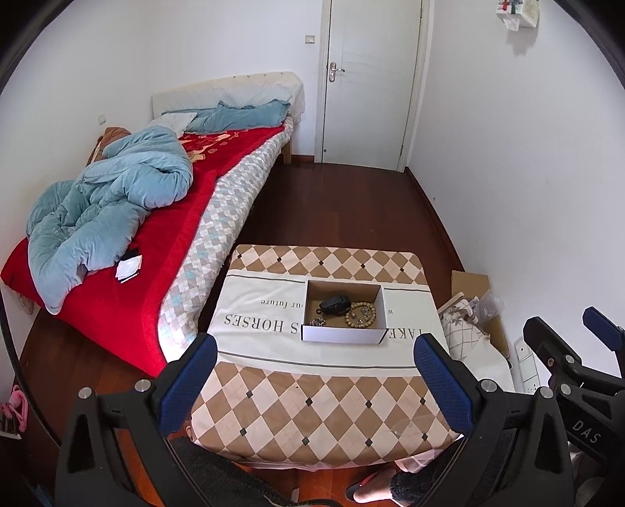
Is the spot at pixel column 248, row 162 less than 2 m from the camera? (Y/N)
Y
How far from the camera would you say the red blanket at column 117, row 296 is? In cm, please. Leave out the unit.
48.3
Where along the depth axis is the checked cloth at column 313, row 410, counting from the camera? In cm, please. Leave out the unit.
40.7
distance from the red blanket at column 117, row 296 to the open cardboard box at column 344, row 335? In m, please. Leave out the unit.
0.597
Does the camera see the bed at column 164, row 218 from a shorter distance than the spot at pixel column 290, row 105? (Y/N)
Y
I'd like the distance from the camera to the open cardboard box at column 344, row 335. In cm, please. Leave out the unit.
48.8
